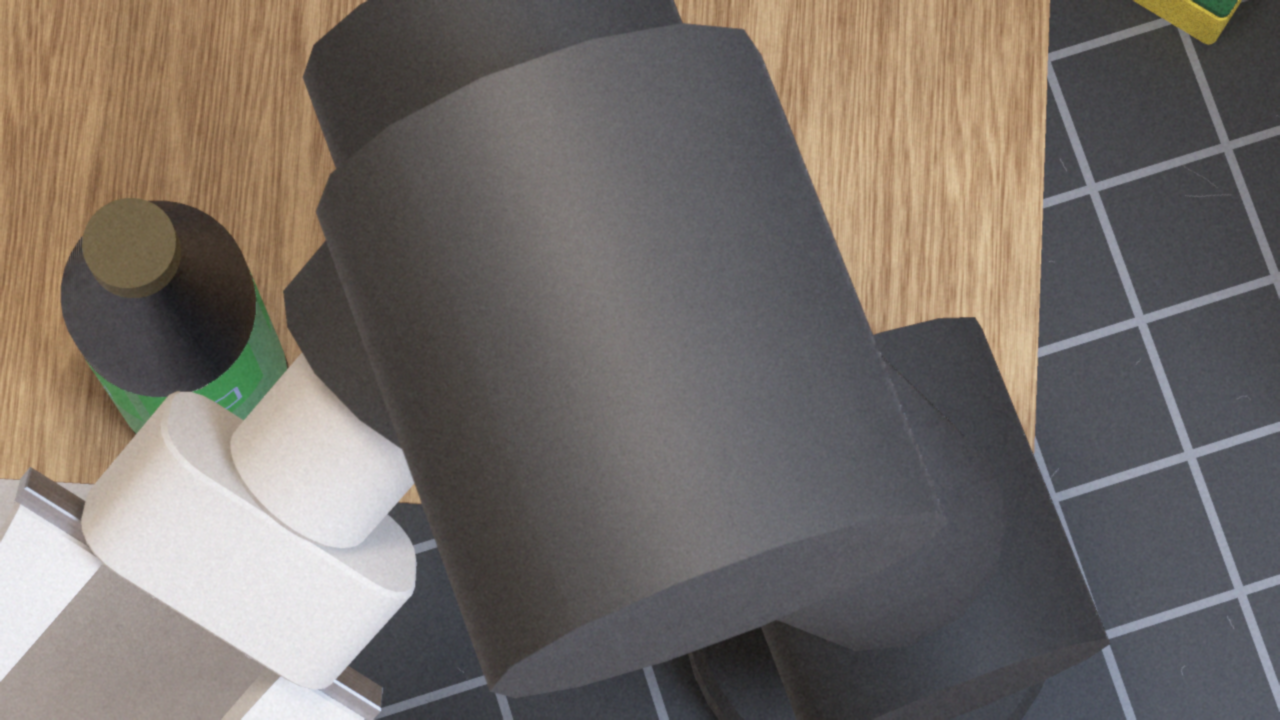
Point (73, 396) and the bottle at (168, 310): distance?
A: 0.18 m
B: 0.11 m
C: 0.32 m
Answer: A: 0.18 m
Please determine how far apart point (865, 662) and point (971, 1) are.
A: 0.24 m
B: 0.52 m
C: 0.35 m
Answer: C: 0.35 m
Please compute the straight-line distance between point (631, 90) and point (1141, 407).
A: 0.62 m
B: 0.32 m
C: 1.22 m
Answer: A: 0.62 m
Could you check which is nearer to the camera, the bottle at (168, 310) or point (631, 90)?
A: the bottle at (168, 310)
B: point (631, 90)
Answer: B: point (631, 90)
